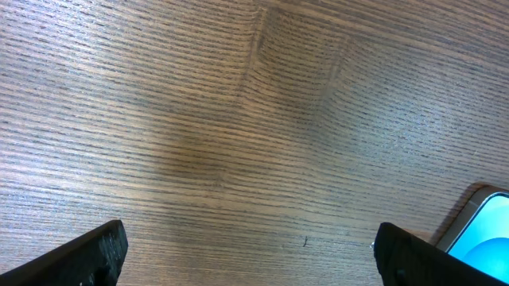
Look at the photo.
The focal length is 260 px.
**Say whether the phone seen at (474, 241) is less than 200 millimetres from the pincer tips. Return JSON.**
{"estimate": true}

